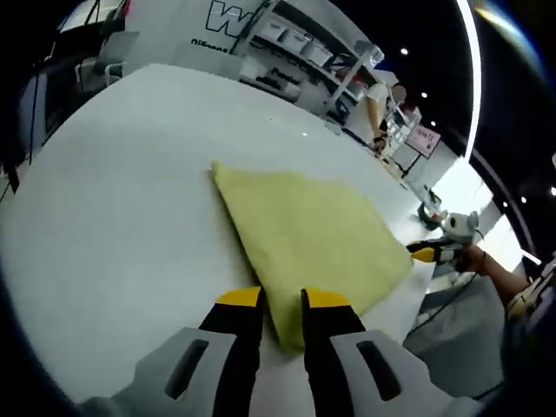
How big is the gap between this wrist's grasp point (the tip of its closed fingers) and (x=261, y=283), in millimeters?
16

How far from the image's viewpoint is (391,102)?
1.363m

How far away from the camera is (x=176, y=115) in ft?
0.836

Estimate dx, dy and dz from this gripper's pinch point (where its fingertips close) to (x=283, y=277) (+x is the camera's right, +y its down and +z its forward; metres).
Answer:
(0.004, 0.007, 0.023)

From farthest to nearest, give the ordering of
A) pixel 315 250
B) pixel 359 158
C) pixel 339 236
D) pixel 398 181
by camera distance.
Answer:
1. pixel 398 181
2. pixel 359 158
3. pixel 339 236
4. pixel 315 250

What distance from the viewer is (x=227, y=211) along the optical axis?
0.173 meters

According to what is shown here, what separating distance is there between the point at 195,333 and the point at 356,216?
0.315 m

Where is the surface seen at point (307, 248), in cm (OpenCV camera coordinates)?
(2.8, 4.3, 19.3)

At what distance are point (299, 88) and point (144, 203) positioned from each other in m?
2.465

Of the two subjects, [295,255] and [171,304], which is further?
[295,255]

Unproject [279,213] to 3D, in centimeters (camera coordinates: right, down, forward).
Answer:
(-0.3, 0.5, 21.0)

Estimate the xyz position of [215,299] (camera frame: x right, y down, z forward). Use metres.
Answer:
(-0.046, 0.063, 0.112)

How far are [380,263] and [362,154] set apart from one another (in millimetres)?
958

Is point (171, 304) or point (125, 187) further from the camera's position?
point (125, 187)

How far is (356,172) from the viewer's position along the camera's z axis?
1.871 ft

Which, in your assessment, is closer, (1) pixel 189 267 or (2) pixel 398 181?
(1) pixel 189 267

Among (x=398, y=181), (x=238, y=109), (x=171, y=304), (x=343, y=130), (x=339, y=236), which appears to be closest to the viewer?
(x=171, y=304)

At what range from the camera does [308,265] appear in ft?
0.578

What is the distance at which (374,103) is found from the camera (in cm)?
127.7

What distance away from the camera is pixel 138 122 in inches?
7.46

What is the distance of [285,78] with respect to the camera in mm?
2344

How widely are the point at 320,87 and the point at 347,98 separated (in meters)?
0.661

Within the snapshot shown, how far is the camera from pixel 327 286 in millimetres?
169

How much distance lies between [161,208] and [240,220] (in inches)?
2.91

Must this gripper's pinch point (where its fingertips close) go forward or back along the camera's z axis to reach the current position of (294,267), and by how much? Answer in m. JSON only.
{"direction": "forward", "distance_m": 0.040}

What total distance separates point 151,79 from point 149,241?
54.4 cm

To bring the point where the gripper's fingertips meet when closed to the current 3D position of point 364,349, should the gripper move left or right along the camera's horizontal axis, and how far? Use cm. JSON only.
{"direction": "right", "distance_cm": 3.5}
